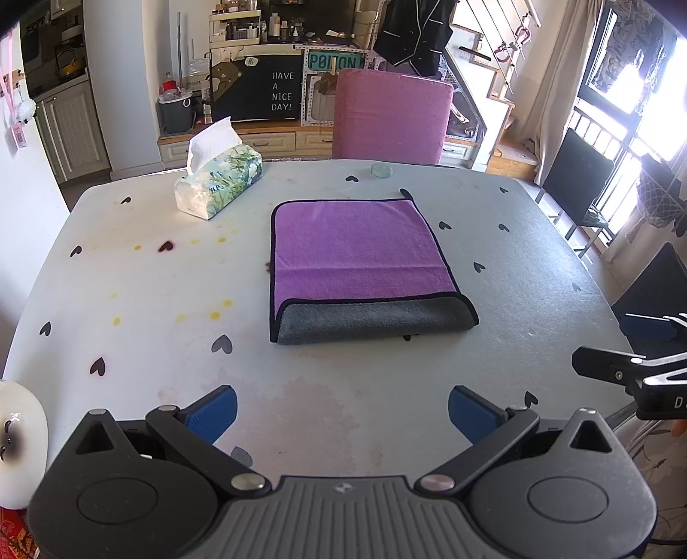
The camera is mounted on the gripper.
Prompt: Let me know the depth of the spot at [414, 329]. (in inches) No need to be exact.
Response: 17 inches

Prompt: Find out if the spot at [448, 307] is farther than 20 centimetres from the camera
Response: Yep

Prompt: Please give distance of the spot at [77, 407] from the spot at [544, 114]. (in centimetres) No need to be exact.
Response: 343 centimetres

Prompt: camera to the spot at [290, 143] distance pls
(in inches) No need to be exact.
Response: 78 inches

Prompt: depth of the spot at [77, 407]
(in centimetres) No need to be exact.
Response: 30 centimetres

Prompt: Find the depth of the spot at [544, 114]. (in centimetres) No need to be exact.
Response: 207 centimetres

